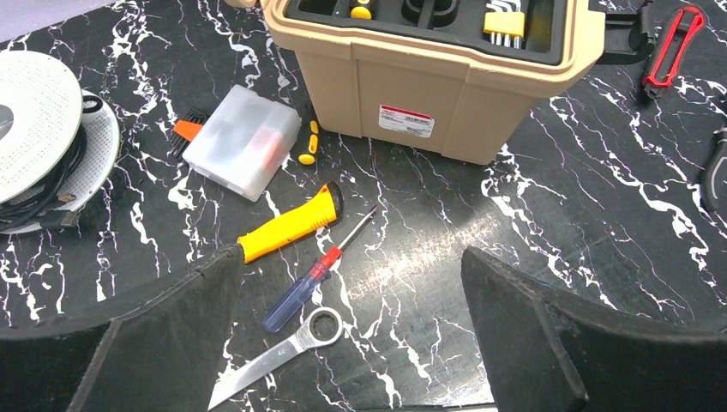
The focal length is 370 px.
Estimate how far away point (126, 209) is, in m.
0.416
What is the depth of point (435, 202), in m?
0.403
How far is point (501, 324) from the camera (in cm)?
11.0
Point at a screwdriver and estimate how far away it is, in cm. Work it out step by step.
Location: (296, 296)
Edge pixels: (265, 328), (372, 216)
Span in the image = sqrt((372 - 265)**2 + (328 - 216)**2) = 155 px
Actual span ~ 15.5 cm
Depth = focal length * actual span / span in the image = 370 * 15.5 / 155 = 37.0 cm
